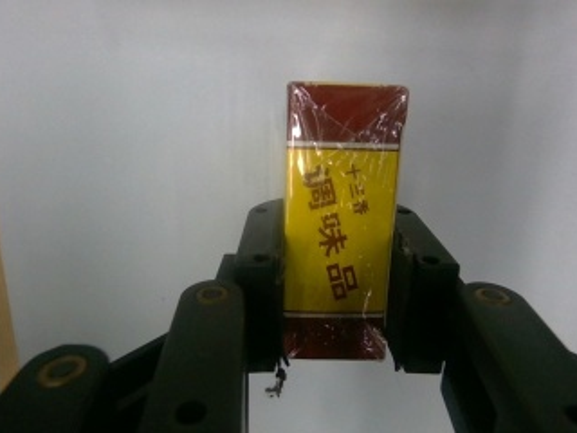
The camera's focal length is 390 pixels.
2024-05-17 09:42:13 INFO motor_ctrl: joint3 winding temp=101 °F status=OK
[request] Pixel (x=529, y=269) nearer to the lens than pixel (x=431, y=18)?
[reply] No
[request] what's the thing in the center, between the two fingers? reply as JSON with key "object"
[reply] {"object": "plastic-wrapped seasoning box"}
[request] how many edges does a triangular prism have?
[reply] 9 edges
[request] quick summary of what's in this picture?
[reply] A black gripper is holding a small yellow and dark red box with Chinese writing, wrapped in clear plastic, against a plain pale grey background.
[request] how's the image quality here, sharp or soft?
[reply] It's a bit soft and grainy, with somewhat dim lighting.
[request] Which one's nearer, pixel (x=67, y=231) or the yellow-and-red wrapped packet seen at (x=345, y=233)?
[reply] The yellow-and-red wrapped packet seen at (x=345, y=233)
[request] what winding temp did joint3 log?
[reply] 101 °F
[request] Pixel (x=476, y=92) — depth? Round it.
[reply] 19 centimetres
